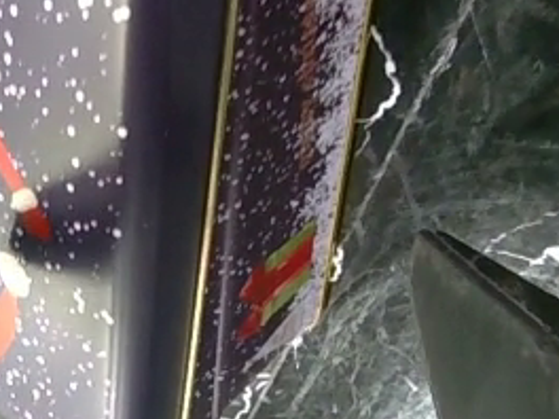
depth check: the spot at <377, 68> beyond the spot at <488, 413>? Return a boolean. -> True
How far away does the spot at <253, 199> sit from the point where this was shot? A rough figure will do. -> Approximately 6 inches
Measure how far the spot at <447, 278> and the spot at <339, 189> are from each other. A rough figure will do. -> Approximately 2 inches
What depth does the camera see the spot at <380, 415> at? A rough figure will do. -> Approximately 9 inches
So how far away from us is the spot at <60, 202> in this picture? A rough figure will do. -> Approximately 5 inches
